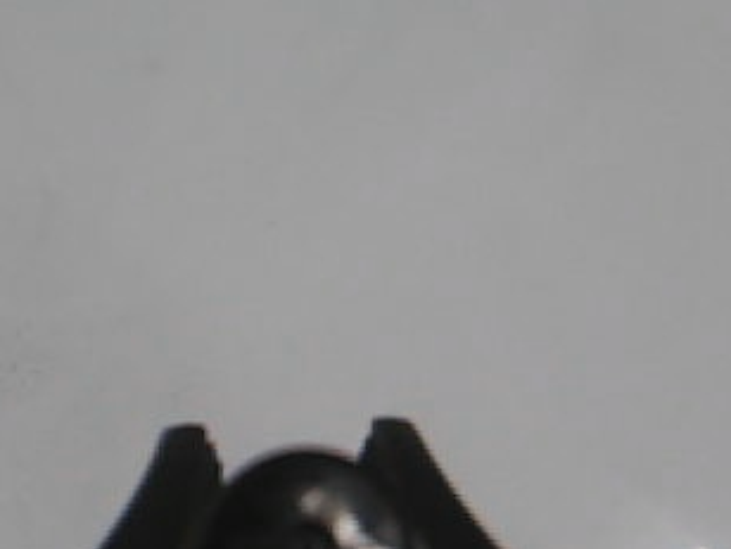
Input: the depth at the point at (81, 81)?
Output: 31.2 centimeters
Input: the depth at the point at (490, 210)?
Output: 27.4 centimeters
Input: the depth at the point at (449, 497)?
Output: 9.8 centimeters
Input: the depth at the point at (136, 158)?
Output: 29.4 centimeters
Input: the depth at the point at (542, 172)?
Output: 27.9 centimeters
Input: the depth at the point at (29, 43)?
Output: 32.2 centimeters
